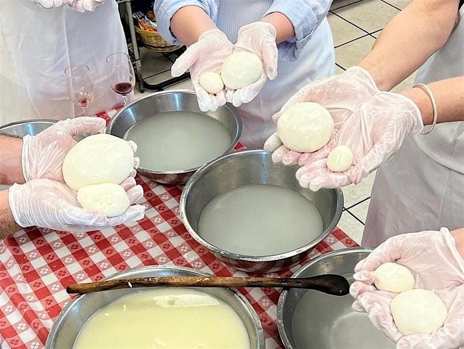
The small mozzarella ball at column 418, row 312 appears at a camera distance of 1.17 m.
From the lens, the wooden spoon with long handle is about 1.32 m away.
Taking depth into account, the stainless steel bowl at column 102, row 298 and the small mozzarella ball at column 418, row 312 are 0.53 m apart.
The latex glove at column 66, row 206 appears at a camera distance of 1.32 m.
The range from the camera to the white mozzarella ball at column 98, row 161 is 1.40 m.
